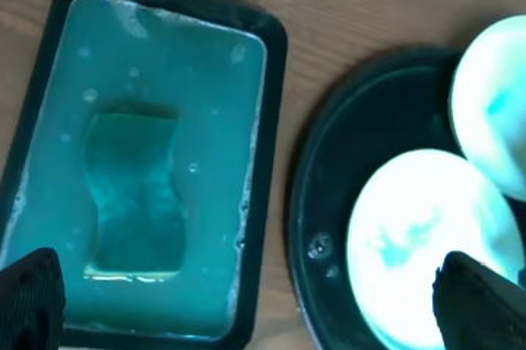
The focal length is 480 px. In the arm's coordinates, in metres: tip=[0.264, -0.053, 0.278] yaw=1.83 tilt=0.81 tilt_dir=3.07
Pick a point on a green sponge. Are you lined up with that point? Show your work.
Green sponge: pixel (138, 247)
Going straight down, the gripper lands at: (127, 259)
Offset right in the picture ≈ 0.007 m
Offset up in the picture ≈ 0.010 m
Picture right, in the arm's axes = (cos(yaw), sin(yaw)) = (cos(1.83), sin(1.83)) = (-0.256, 0.967)
Picture up, in the arm's axes = (-sin(yaw), cos(yaw)) = (-0.967, -0.256)
Move = offset right · picture right + offset up · picture up = 0.007 · (-0.256, 0.967) + 0.010 · (-0.967, -0.256) = (-0.011, 0.004) m
New position = tip + move = (0.264, -0.053) + (-0.011, 0.004) = (0.253, -0.049) m
Length of the move = √((-0.011)² + 0.004²) = 0.012 m
Lined up (within 0.02 m)? 0.012 < 0.02, so yes
